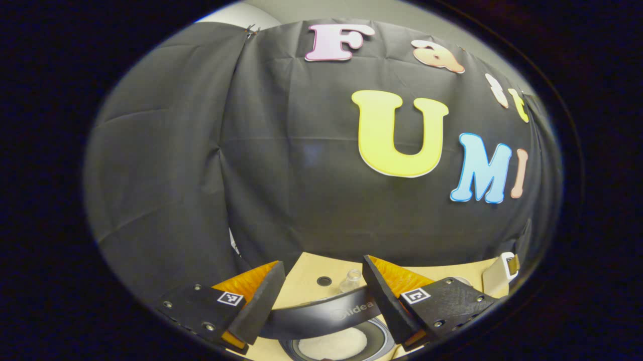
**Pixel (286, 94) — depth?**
0.547 m

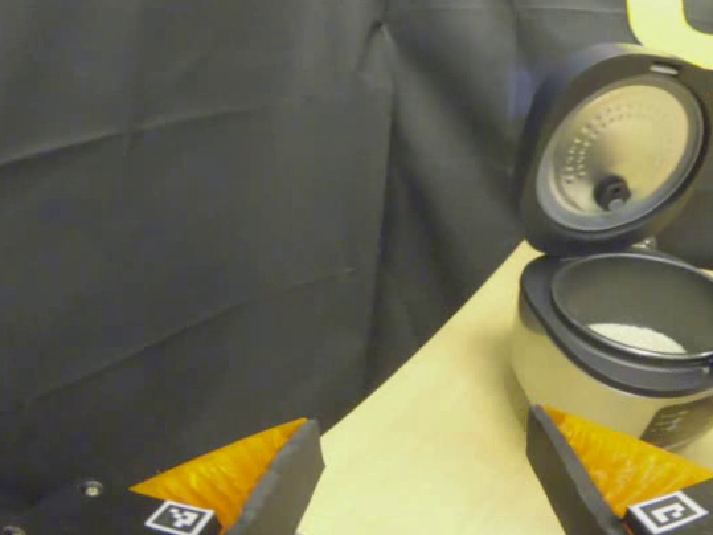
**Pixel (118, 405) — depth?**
0.698 m

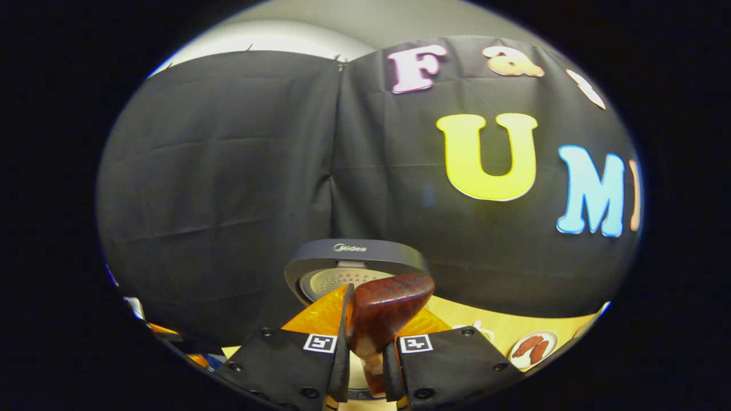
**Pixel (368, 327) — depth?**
0.063 m

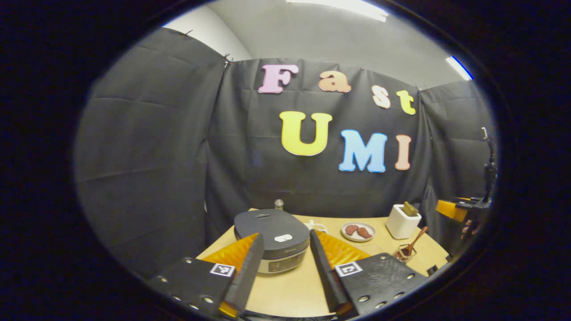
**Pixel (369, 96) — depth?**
0.900 m

